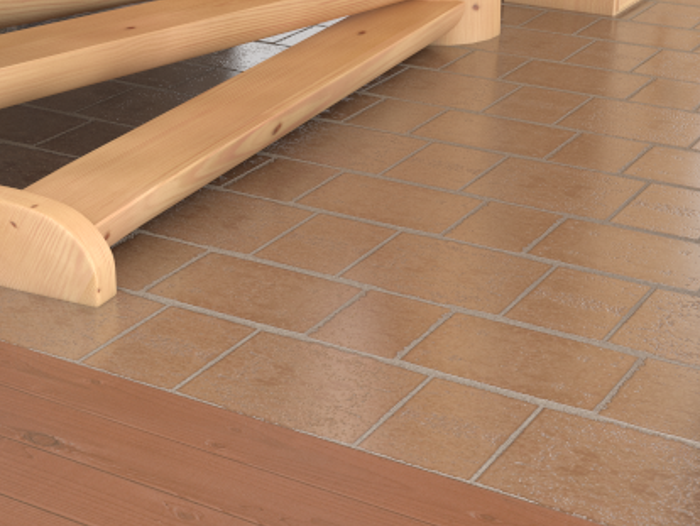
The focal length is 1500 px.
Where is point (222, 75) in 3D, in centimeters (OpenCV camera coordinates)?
(-53, -78, 624)

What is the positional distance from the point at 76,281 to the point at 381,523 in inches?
53.6

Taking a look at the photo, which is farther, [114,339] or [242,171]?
[242,171]

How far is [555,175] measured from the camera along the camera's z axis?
204 inches

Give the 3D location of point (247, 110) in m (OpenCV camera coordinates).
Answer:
(-0.35, -0.52, 5.16)

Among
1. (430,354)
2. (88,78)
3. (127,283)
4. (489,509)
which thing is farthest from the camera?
(88,78)

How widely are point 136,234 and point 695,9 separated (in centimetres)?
373

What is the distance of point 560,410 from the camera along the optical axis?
12.0ft

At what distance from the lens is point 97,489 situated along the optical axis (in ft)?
10.8

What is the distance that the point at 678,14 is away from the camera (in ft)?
23.8

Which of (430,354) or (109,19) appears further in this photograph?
(109,19)

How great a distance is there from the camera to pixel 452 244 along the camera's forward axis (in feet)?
15.1

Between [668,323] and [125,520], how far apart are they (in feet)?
5.51

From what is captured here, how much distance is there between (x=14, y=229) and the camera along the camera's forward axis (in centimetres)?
417

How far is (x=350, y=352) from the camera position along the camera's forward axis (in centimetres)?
393

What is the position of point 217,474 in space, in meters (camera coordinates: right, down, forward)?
(-0.30, 0.48, 3.36)

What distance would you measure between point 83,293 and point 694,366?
65.2 inches

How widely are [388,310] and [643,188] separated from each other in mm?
1314

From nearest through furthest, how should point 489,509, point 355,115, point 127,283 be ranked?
point 489,509, point 127,283, point 355,115

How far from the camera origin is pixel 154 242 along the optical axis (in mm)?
4589

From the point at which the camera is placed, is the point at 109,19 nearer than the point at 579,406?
No

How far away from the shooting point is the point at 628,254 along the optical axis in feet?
14.9

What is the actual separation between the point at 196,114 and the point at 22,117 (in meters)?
0.93
